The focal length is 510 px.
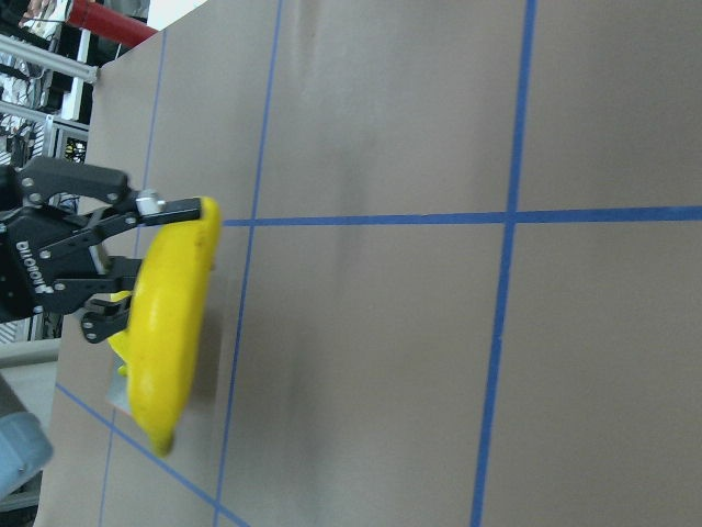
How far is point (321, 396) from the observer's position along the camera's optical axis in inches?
23.35

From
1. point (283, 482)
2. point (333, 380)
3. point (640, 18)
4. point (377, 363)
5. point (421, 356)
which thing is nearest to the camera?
point (640, 18)

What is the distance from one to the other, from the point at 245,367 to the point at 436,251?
0.351 m

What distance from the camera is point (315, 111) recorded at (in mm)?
653

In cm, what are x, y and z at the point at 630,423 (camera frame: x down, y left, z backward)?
(11.6, -20.1, -36.3)

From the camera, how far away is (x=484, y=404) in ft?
1.461

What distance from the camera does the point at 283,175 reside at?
0.688m

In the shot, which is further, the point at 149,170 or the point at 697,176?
the point at 149,170

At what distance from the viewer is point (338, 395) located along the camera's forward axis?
0.574m

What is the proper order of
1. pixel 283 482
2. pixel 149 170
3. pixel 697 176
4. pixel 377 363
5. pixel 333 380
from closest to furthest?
1. pixel 697 176
2. pixel 377 363
3. pixel 333 380
4. pixel 283 482
5. pixel 149 170

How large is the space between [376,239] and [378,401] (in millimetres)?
172

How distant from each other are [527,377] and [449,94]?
280 millimetres

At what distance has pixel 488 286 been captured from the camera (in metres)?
0.453

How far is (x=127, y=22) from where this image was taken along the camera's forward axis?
45.38 inches

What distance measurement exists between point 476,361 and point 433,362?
0.154 ft

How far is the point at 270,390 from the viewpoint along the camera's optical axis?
2.176 ft

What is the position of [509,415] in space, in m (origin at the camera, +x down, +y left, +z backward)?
(0.130, -0.134, -0.428)

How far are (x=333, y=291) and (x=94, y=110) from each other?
3.418 feet

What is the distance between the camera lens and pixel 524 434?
416 mm

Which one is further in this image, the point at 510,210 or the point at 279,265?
the point at 279,265

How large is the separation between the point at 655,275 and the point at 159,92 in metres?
0.953

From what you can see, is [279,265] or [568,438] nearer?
[568,438]

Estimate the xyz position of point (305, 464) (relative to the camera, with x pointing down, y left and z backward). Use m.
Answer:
(0.242, 0.054, -0.601)
